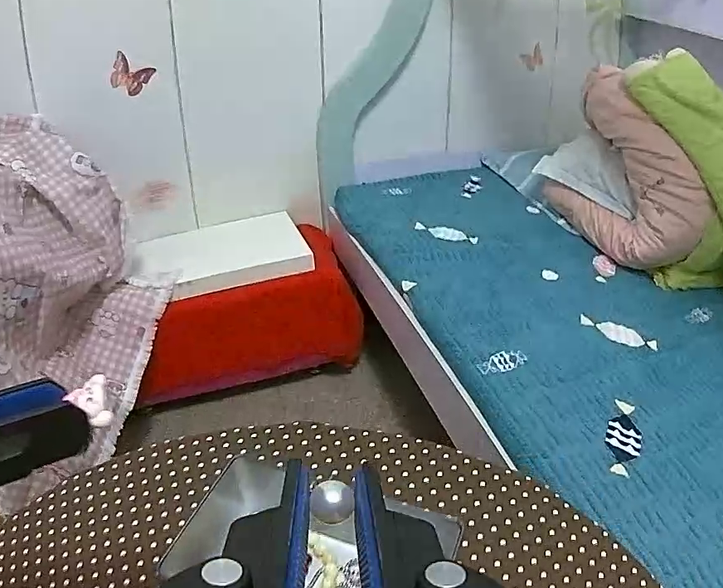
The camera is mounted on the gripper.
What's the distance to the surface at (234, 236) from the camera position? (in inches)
That's 54.7 in.
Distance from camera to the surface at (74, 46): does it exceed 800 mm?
yep
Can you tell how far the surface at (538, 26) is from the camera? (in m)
Roughly 1.449 m.
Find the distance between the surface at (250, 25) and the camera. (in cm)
Around 121.3 cm.
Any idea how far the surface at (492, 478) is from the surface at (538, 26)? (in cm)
Around 157.9 cm.
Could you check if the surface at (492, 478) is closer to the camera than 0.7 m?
yep
